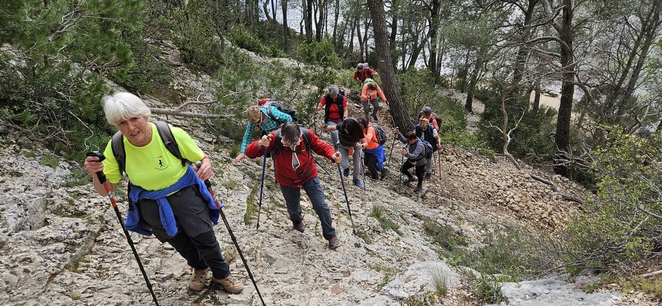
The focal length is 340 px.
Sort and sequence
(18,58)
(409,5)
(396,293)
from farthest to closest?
1. (409,5)
2. (18,58)
3. (396,293)

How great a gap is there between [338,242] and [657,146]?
4.35 m

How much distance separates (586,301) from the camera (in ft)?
9.76

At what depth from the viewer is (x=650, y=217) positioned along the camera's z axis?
11.3ft

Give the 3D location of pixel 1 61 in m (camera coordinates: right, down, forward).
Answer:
(-4.12, -1.15, 4.23)

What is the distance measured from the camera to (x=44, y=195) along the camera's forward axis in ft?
12.7

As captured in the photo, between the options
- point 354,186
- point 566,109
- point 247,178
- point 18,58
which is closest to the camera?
point 18,58

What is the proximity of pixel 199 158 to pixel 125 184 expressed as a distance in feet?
8.66

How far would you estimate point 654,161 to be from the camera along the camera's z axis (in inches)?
146

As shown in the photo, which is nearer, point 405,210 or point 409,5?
point 405,210

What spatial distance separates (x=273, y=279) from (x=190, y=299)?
934mm

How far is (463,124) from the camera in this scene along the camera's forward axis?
44.5 feet

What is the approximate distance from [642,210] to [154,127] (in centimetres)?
459

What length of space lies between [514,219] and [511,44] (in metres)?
5.49

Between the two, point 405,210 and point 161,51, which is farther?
point 161,51

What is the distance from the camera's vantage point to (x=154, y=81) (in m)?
7.69

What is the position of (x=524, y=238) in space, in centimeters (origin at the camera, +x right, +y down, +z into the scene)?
(376, 166, 657)

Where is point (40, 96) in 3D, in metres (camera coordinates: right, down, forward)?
(-3.89, -0.75, 4.53)

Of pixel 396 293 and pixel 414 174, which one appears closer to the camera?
pixel 396 293

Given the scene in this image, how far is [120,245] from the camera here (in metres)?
3.84

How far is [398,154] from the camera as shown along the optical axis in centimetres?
1006

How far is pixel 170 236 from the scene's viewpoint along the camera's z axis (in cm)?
288

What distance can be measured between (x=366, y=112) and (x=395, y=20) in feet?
48.1
